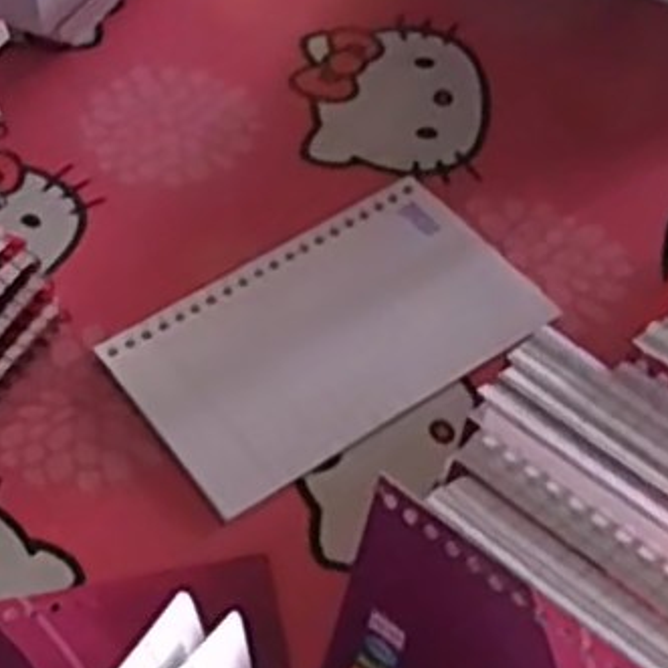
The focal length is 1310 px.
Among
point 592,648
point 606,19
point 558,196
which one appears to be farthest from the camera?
point 606,19

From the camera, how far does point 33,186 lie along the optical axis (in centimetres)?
47.4

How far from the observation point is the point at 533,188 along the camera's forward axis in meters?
0.471

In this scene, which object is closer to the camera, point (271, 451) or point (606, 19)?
point (271, 451)

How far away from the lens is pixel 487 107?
502 millimetres

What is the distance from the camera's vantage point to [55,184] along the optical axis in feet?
1.561

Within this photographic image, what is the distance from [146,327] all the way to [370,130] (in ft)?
0.398

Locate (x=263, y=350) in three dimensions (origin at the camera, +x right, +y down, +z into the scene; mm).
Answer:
(-23, 5, 425)

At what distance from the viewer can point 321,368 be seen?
16.43 inches

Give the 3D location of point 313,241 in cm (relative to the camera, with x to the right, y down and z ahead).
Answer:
(-0.7, -3.2, 45.4)

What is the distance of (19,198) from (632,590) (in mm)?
277

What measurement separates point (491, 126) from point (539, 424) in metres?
0.204

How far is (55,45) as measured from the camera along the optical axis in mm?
522

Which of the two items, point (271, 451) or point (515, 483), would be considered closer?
point (515, 483)

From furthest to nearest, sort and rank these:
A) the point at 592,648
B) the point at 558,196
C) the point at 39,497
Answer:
1. the point at 558,196
2. the point at 39,497
3. the point at 592,648

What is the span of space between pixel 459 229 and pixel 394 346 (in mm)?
57

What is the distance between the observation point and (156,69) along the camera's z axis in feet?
1.706

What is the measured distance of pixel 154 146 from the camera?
49.0 centimetres

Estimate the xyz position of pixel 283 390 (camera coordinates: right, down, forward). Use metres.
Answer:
(-0.016, 0.018, 0.412)

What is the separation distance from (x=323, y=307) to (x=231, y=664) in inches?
6.66

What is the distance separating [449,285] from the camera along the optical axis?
1.427 ft

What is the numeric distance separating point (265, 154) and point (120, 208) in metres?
0.058
